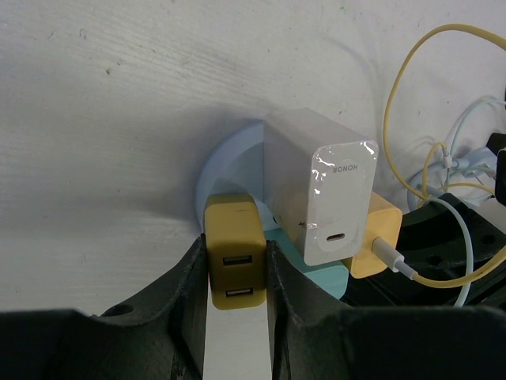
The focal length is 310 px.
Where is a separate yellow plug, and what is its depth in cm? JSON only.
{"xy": [236, 245], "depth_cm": 12.9}
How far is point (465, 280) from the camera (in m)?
0.178
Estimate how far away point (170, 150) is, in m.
0.180
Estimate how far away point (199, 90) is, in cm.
17.8
